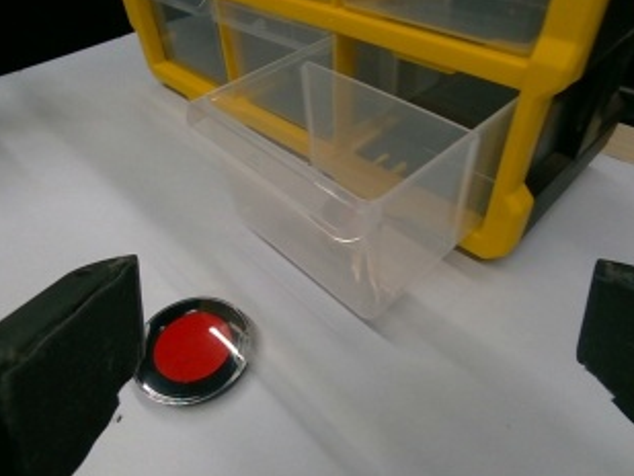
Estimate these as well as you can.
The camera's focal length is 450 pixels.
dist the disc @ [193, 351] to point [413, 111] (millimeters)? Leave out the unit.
163
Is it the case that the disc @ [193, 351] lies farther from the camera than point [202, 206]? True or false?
False
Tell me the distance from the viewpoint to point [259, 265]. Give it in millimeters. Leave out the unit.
276
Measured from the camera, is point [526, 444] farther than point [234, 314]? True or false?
False
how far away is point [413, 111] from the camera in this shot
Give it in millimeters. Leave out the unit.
211
